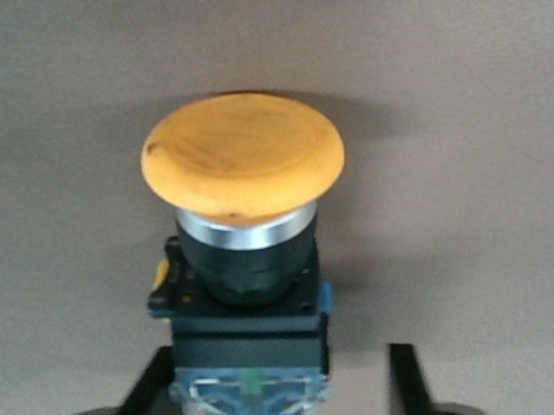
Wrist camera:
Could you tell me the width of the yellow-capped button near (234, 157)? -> 38 mm
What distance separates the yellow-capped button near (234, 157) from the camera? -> 108 mm
